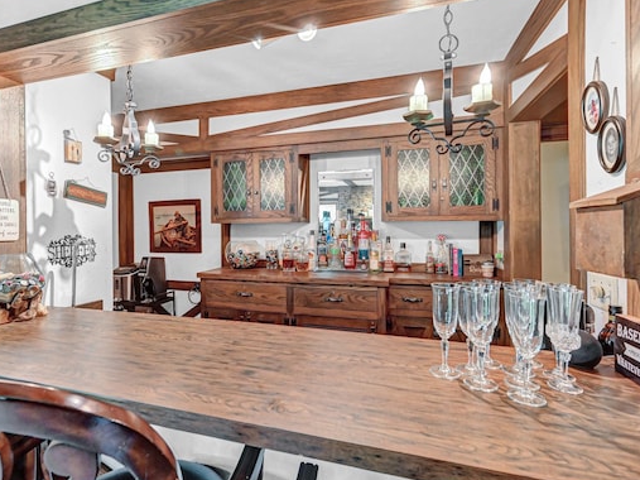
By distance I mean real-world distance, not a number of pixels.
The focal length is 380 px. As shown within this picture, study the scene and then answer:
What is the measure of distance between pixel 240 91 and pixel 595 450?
3.52 meters

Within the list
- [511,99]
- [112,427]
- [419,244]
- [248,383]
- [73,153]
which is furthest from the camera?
[419,244]

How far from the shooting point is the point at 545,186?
11.3 feet

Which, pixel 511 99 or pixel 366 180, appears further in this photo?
pixel 366 180

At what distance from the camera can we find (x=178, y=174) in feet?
14.0

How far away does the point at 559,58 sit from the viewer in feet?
6.61

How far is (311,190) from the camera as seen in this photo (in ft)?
12.2

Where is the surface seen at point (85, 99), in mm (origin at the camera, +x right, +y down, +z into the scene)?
(-1522, -912, 2311)

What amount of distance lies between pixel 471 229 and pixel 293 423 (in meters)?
2.98

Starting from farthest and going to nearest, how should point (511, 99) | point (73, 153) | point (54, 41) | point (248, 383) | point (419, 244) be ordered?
point (419, 244) > point (511, 99) > point (73, 153) > point (54, 41) > point (248, 383)

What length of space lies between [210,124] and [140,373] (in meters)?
3.21

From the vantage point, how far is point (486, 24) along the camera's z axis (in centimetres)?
252

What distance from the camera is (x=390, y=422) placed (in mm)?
755

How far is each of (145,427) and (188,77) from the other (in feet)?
10.3

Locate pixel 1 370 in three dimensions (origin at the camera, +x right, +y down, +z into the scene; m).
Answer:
(-0.87, 0.36, 0.96)

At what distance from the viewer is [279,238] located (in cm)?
381

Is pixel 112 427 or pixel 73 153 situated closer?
pixel 112 427

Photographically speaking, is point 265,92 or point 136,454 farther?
point 265,92

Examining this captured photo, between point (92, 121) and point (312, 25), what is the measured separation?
5.95 ft

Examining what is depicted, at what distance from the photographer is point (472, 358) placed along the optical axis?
106 cm

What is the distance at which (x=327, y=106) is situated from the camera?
11.4ft

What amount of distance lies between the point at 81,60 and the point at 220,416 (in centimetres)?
161

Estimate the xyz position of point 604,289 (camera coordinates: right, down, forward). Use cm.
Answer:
(110, 19, 159)
